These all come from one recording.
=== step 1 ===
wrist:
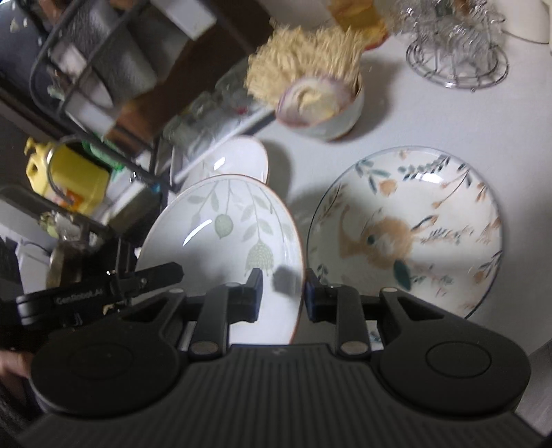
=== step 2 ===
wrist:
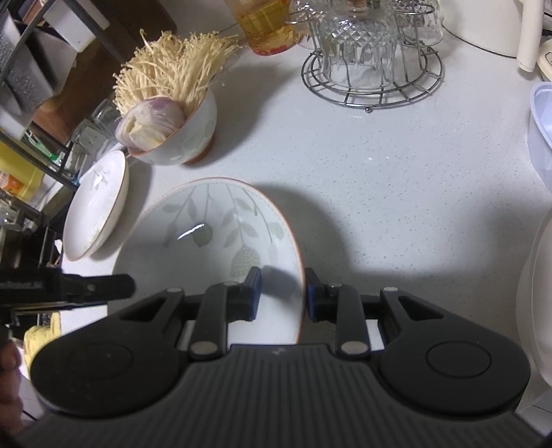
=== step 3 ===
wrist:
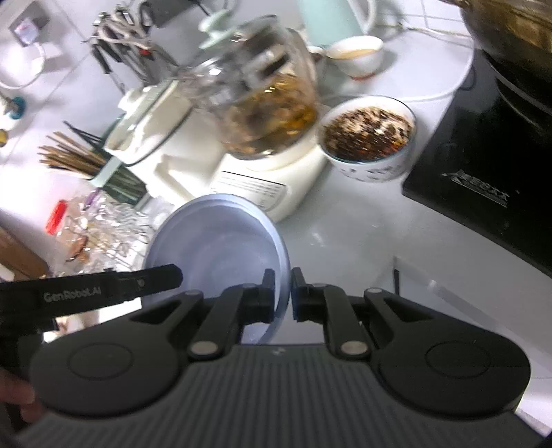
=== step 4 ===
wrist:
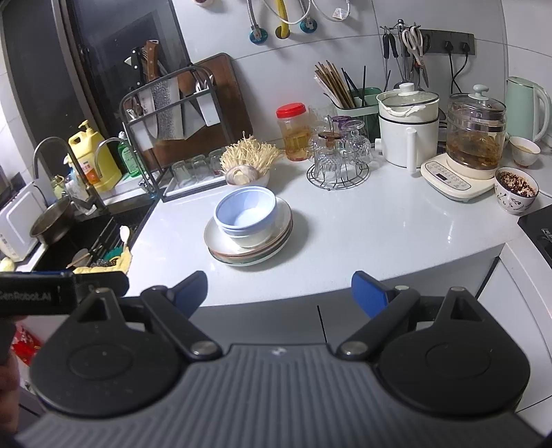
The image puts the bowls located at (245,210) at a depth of 54 cm.
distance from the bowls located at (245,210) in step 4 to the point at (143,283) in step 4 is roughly 29 cm
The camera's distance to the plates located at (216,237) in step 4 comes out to 53 cm.
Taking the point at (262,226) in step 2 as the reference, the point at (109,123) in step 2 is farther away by 22 cm.
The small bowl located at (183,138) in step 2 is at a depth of 23 cm.
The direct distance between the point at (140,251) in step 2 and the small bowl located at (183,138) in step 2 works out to 11 cm.
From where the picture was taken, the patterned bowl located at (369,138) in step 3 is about 33 cm away.
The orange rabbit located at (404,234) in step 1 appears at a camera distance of 22 cm.
